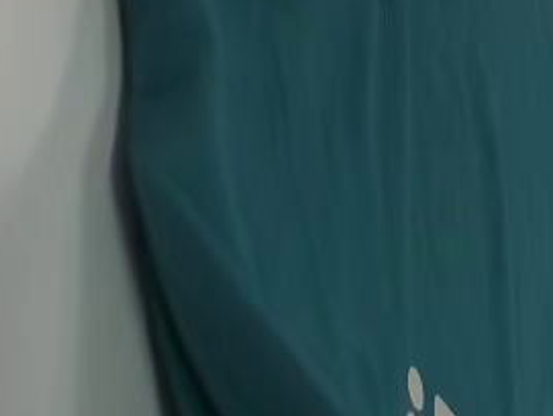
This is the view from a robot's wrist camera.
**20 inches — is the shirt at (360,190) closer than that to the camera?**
yes

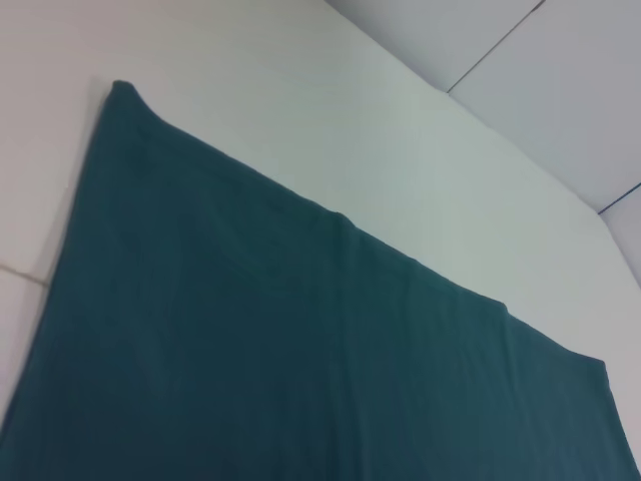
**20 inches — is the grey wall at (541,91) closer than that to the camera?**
no

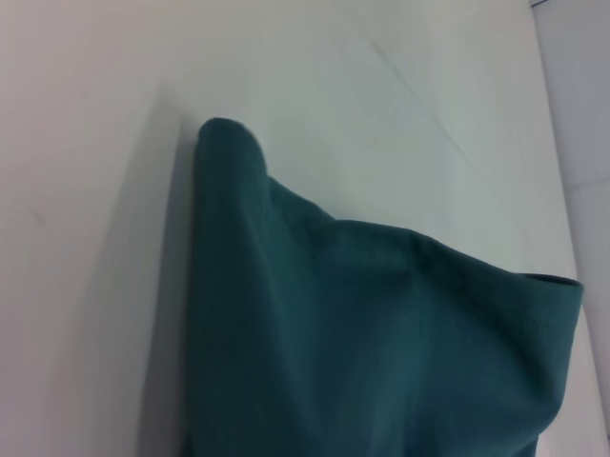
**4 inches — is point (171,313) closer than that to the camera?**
no

